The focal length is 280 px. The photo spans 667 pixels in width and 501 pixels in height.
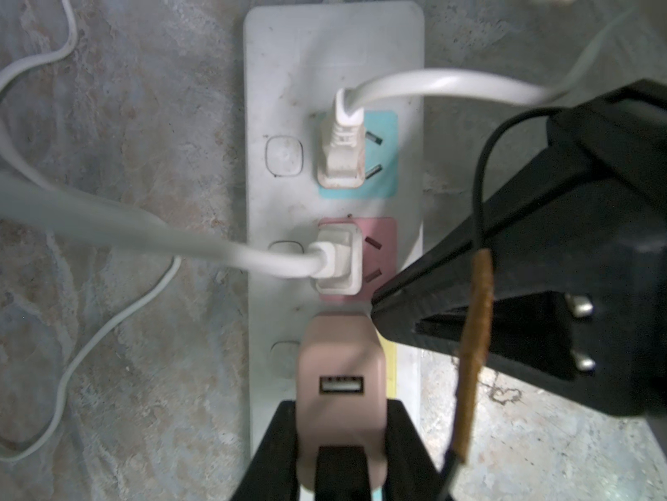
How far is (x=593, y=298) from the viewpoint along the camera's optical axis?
6.4cm

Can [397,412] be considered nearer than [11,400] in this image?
Yes

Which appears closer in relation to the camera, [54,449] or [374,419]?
[374,419]

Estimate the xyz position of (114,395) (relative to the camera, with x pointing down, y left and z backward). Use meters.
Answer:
(0.077, 0.125, -0.162)

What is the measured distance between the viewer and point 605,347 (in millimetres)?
69

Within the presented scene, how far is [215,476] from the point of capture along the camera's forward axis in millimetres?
161

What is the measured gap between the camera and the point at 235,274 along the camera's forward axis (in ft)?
0.51

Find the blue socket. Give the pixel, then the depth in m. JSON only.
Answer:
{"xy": [383, 155], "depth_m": 0.122}

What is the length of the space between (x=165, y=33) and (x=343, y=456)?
0.20 metres

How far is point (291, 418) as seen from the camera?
84 mm

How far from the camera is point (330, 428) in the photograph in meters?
0.08

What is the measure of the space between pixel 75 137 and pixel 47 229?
0.05 metres

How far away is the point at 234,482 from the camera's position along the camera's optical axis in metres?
0.16

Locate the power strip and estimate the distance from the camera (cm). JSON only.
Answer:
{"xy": [292, 87], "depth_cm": 12.1}

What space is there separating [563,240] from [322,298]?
8.8cm

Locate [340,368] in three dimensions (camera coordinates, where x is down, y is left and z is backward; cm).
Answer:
(3.1, -0.2, -7.9)

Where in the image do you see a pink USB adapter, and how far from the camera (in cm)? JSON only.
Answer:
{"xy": [340, 372], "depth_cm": 7.8}

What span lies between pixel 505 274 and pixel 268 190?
94 mm

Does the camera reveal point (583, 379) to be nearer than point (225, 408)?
Yes

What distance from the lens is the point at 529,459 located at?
0.15 m

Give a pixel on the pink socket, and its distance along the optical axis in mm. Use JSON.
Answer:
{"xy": [382, 258], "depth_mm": 123}
